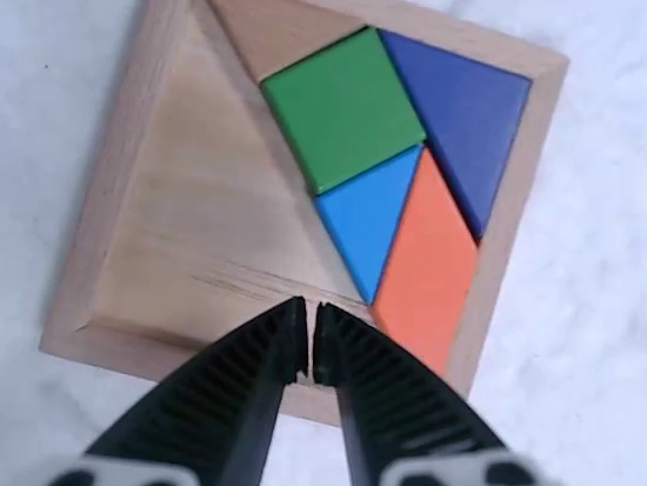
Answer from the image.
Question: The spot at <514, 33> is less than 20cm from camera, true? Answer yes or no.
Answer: yes

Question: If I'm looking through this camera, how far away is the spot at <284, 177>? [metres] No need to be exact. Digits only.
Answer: 0.15

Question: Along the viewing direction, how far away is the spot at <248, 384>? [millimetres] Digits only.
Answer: 100

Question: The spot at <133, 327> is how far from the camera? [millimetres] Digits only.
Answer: 150

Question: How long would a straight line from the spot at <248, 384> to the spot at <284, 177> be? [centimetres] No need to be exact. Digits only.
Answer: 7

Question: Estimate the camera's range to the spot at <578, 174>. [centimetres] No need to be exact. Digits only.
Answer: 16

